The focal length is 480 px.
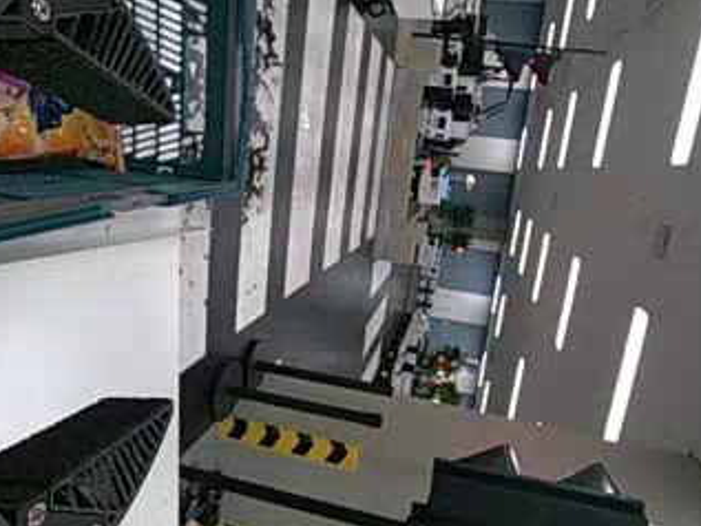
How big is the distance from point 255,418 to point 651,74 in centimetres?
467.1

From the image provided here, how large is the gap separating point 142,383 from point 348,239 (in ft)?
14.449

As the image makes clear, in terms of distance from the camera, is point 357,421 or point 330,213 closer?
point 357,421

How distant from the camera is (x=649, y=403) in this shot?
3471 millimetres

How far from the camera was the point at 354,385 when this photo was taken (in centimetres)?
285.6

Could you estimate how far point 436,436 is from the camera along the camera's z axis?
2.761m

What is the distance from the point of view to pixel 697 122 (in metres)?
3.402

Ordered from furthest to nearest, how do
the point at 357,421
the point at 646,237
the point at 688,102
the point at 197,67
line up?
the point at 646,237
the point at 688,102
the point at 357,421
the point at 197,67

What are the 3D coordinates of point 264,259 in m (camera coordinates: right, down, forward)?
(-0.524, -0.021, 2.923)

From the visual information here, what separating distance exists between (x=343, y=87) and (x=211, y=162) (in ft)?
12.374

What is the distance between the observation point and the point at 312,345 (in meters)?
4.296

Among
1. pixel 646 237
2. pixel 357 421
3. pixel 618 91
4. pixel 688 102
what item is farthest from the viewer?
pixel 618 91

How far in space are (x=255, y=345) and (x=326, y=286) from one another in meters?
1.542

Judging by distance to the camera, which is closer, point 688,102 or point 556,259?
point 688,102

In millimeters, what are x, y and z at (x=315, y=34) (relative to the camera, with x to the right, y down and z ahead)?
(-234, -1515, 3151)

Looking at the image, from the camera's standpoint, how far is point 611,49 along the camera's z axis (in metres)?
5.916

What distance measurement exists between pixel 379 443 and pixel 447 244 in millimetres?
9832

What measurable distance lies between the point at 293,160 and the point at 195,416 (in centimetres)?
166.5

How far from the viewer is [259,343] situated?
3048 millimetres

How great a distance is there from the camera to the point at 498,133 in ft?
38.209

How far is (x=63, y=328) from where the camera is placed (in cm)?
49.3

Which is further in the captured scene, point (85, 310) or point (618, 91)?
point (618, 91)

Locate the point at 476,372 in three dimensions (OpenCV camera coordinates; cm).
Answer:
(325.0, 282.8, 1235.7)
